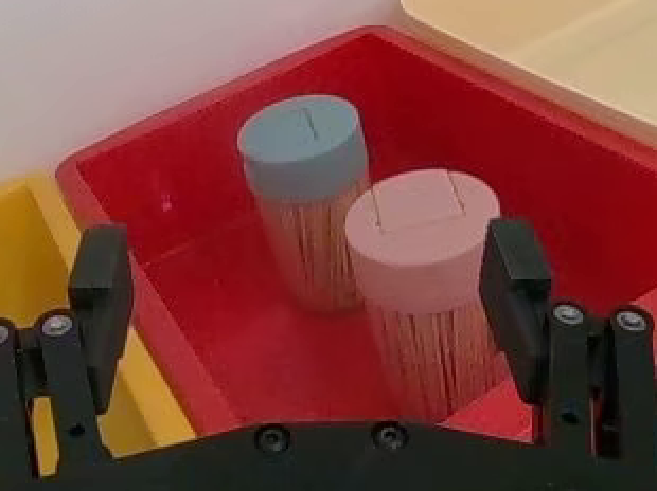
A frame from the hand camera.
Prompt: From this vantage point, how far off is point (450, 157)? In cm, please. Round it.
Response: 40

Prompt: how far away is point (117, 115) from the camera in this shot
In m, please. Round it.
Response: 0.40

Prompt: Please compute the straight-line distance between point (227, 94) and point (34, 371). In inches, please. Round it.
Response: 11

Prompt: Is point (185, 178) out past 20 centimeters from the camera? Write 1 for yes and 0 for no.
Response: 1

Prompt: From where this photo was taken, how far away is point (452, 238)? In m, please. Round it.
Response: 0.26

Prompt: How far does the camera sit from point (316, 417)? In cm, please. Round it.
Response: 32

